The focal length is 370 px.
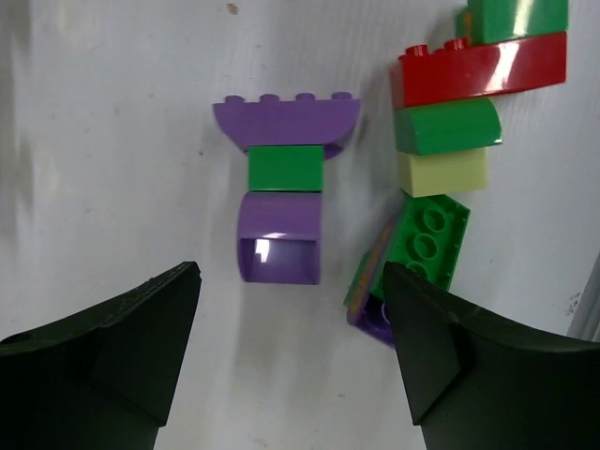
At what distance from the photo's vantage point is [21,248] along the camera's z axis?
21.3cm

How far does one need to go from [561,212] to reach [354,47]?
0.134 m

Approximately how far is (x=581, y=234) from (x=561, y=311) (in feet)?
0.145

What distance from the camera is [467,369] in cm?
7.3

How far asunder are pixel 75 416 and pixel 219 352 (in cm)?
15.5

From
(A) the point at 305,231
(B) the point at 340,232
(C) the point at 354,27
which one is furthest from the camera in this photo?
(B) the point at 340,232

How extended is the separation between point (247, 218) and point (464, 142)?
0.292 ft

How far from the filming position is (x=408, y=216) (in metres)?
0.175

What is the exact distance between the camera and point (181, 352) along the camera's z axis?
0.430 feet

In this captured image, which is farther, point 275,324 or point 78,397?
point 275,324

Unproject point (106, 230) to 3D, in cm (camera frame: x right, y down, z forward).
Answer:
(-11.1, 0.0, 20.6)

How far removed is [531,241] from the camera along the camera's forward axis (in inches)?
7.56

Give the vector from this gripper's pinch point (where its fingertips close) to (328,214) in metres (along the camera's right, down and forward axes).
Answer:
(0.020, -0.025, 0.046)

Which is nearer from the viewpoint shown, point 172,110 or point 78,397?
point 78,397

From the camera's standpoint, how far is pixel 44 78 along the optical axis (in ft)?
0.616

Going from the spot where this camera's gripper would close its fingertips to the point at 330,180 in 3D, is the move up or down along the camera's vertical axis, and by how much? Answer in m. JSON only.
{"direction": "up", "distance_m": 0.042}

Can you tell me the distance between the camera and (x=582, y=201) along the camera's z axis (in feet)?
0.608

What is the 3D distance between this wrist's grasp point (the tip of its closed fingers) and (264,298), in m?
0.067

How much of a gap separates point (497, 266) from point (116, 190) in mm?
211

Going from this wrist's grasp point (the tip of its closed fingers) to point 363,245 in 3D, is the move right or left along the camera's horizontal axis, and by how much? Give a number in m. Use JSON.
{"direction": "right", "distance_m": 0.039}

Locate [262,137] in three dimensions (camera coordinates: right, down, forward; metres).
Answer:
(-0.017, -0.039, 0.155)

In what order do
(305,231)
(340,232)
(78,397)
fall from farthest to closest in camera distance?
(340,232), (305,231), (78,397)

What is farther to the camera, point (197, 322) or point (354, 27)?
point (197, 322)

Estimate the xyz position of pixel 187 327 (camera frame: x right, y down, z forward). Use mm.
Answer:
(-43, 37, 137)

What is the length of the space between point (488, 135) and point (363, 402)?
16.8 centimetres

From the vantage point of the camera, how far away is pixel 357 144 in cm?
18.6

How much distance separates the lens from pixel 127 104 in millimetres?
188
